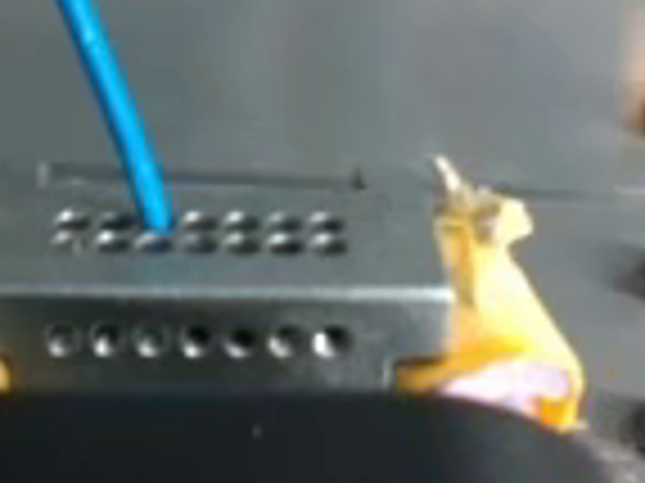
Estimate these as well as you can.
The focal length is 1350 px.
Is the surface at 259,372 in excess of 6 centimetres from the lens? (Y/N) Y
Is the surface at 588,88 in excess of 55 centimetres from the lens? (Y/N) N
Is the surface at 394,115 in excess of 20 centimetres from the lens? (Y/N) Y
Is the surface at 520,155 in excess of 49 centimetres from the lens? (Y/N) N
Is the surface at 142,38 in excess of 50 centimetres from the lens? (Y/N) N
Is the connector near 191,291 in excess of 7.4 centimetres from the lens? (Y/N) Y
